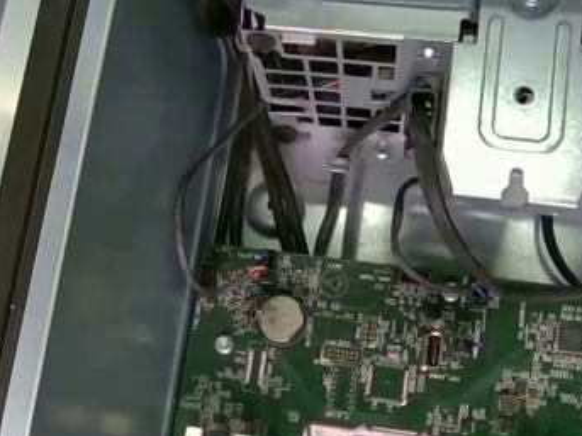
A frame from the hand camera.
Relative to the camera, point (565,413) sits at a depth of 28 centimetres.
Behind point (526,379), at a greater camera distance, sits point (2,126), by 6 centimetres.
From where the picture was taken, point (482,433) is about 28 centimetres away.
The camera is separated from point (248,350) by 29 centimetres.
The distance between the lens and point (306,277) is 29 centimetres.
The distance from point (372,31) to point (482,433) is 17 centimetres.
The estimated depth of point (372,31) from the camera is 23 centimetres.
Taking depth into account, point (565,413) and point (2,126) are 30 centimetres apart.
